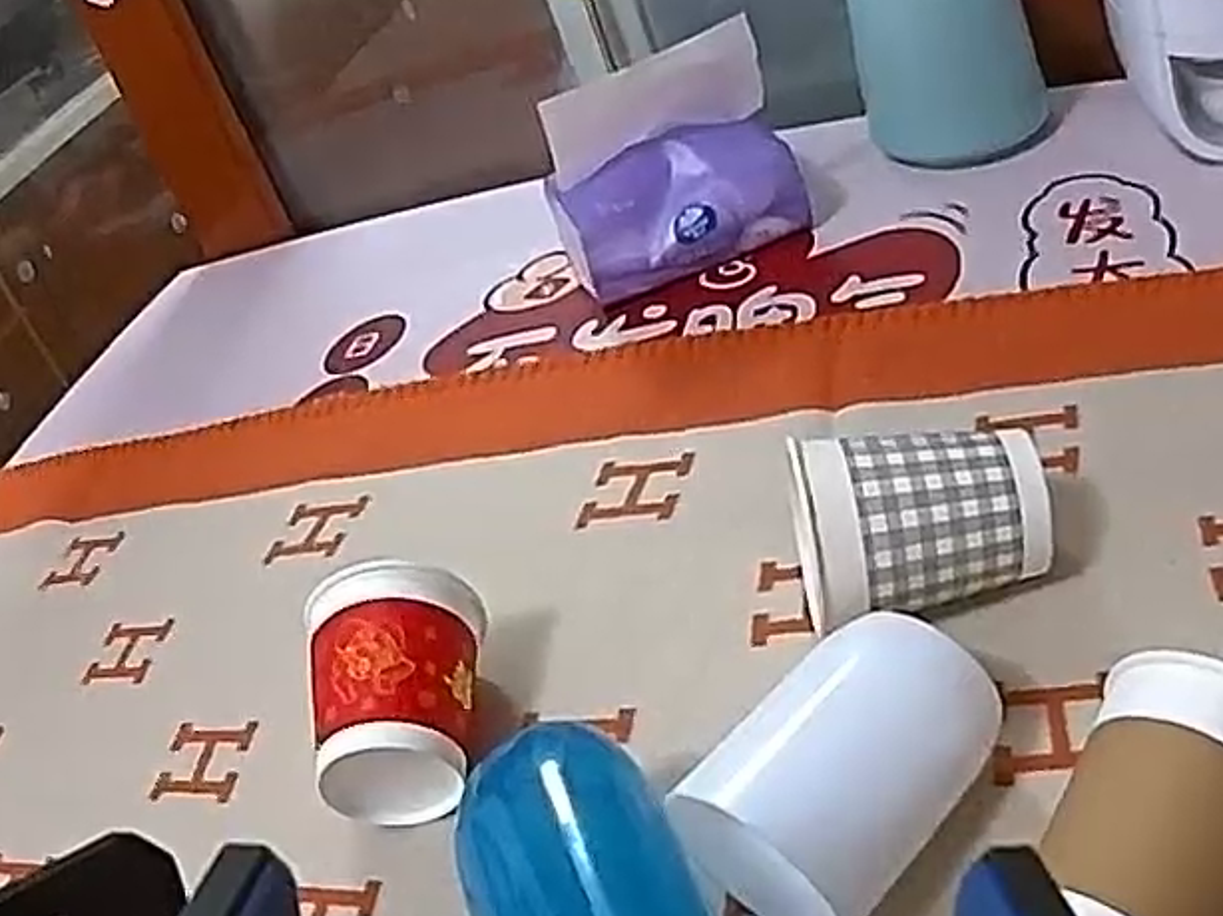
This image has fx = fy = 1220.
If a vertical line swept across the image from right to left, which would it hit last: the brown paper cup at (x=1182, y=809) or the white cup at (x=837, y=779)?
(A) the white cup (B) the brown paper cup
(A) the white cup
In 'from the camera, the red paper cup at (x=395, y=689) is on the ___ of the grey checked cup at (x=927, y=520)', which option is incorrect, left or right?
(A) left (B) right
(B) right
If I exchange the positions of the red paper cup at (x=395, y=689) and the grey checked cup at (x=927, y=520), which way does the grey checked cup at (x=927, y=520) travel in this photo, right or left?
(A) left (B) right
(A) left
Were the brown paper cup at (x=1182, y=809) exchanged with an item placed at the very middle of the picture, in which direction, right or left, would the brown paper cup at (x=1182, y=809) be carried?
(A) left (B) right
(A) left
